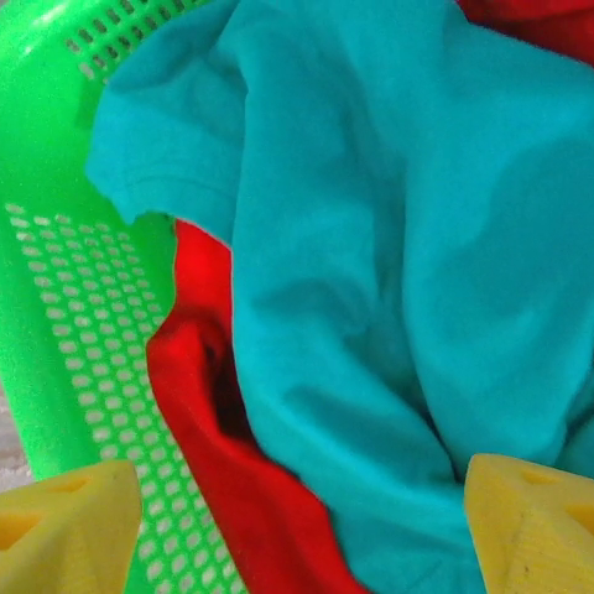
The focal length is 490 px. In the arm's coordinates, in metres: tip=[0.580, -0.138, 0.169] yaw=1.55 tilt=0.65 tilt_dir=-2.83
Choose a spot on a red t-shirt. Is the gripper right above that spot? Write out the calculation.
Red t-shirt: at (209, 408)
Where the gripper would land: (348, 442)
Gap right in the image ≈ -0.056 m
Gap up in the image ≈ 0.010 m
Image right, in the arm's axes = (cos(yaw), sin(yaw)) = (cos(1.55), sin(1.55)) = (0.021, 1.000)
Image up, in the arm's axes = (-sin(yaw), cos(yaw)) = (-1.000, 0.021)
Move = gap right · image right + gap up · image up = -0.056 · (0.021, 1.000) + 0.010 · (-1.000, 0.021) = (-0.011, -0.056) m
Target = tip + move = (0.580, -0.138) + (-0.011, -0.056) = (0.569, -0.194) m
Length of the move = √((-0.011)² + (-0.056)²) = 0.057 m
Lined up (within 0.02 m)? 0.057 ≥ 0.02, so no
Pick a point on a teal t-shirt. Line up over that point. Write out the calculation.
Teal t-shirt: at (420, 246)
Where the gripper would land: (348, 442)
Gap right in the image ≈ 0.025 m
Gap up in the image ≈ 0.058 m
Image right, in the arm's axes = (cos(yaw), sin(yaw)) = (cos(1.55), sin(1.55)) = (0.021, 1.000)
Image up, in the arm's axes = (-sin(yaw), cos(yaw)) = (-1.000, 0.021)
Move = gap right · image right + gap up · image up = 0.025 · (0.021, 1.000) + 0.058 · (-1.000, 0.021) = (-0.057, 0.026) m
Target = tip + move = (0.580, -0.138) + (-0.057, 0.026) = (0.523, -0.112) m
Length of the move = √((-0.057)² + 0.026²) = 0.063 m
Already lined up (within 0.02 m)? 0.063 ≥ 0.02, so no
